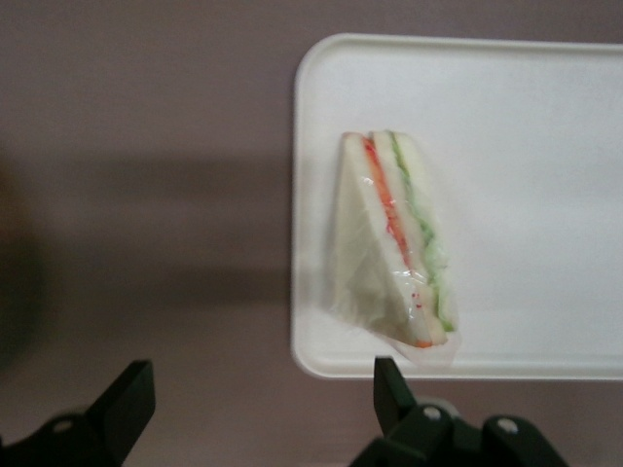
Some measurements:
Along the camera's viewing axis, the cream tray at (526,117) is 11 in out.
Along the camera's viewing axis, the spot at (530,69) is 10 in out.
Along the camera's viewing axis, the sandwich at (399,248) is 9 in out.
